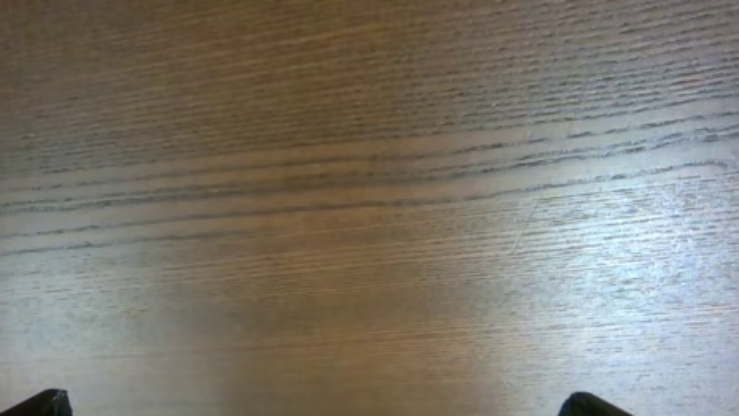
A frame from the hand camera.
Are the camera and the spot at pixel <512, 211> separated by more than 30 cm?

No

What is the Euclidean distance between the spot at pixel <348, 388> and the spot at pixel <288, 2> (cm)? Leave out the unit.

18.5

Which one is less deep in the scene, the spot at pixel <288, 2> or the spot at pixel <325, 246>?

spot at pixel <288, 2>

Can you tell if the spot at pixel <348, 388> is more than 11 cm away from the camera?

Yes

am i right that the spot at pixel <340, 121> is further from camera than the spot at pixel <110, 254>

No

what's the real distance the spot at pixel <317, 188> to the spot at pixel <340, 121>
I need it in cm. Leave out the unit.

2.9

